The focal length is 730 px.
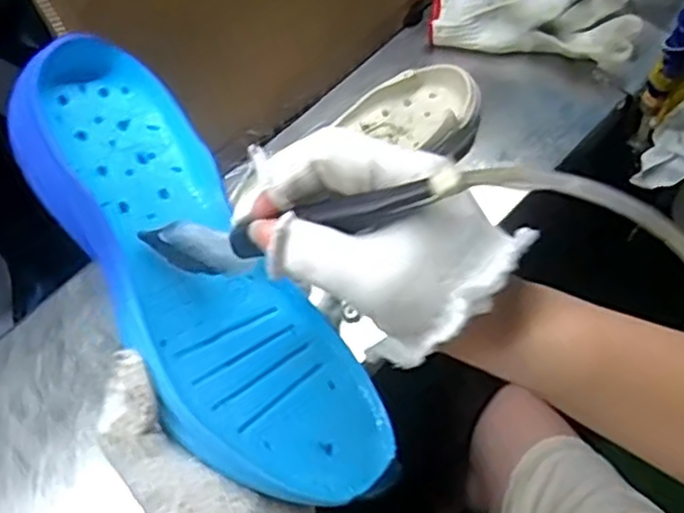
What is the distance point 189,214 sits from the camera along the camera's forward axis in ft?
1.23

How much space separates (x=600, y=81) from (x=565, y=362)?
47.3 centimetres

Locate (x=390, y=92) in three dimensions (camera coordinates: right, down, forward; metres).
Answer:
(0.044, -0.148, 0.654)

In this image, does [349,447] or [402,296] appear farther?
[349,447]

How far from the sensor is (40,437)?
552 millimetres

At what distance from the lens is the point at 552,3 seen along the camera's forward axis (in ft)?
2.16

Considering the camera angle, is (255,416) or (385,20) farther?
(385,20)

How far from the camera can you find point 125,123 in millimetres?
388

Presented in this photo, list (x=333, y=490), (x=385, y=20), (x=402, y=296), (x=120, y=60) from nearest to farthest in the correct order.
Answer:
(x=402, y=296)
(x=333, y=490)
(x=120, y=60)
(x=385, y=20)

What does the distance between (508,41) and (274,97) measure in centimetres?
23.2

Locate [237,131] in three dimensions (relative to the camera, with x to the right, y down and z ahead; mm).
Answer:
(-93, -110, 638)

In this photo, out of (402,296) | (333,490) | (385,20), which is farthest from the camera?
(385,20)

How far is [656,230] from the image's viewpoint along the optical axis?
268 millimetres

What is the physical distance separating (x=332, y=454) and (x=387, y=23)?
479mm

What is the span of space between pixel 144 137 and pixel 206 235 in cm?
9.1

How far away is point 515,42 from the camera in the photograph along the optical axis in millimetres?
690

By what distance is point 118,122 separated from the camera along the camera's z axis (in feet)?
1.27

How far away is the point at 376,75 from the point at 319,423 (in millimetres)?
444

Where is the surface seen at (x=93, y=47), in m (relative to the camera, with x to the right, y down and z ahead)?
(-0.129, -0.109, 0.372)

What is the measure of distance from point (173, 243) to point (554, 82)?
49.3cm

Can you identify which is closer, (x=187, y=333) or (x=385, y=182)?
(x=385, y=182)

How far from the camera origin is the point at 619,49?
2.146 ft

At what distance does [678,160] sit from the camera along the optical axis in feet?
2.31
